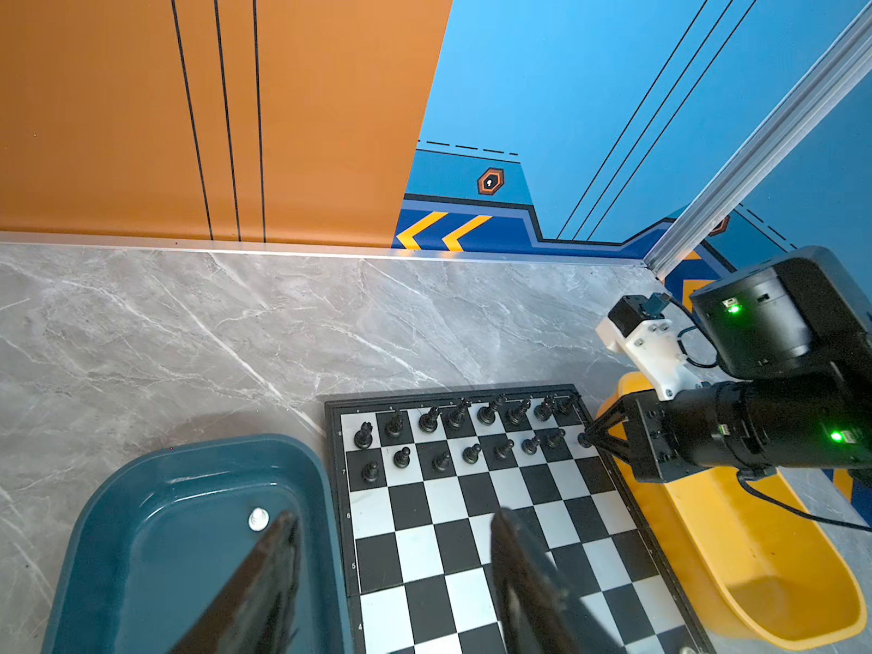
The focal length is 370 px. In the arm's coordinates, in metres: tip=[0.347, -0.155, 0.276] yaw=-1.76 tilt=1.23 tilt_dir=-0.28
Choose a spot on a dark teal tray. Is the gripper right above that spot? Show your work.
Dark teal tray: at (203, 453)
Going straight down, the gripper lands at: (310, 634)
Offset right in the picture ≈ -0.101 m
Offset up in the picture ≈ 0.098 m
Picture right, in the arm's axes = (cos(yaw), sin(yaw)) = (cos(-1.76), sin(-1.76)) = (-0.188, -0.982)
Picture up, in the arm's axes = (-sin(yaw), cos(yaw)) = (0.982, -0.188)
Move = offset right × picture right + offset up × picture up = -0.101 × (-0.188, -0.982) + 0.098 × (0.982, -0.188) = (0.115, 0.081) m
New position = tip + move = (0.347, -0.155) + (0.115, 0.081) = (0.462, -0.074) m
Distance to move = √(0.115² + 0.081²) = 0.141 m
Lined up (within 0.02 m)? 0.141 ≥ 0.02, so no
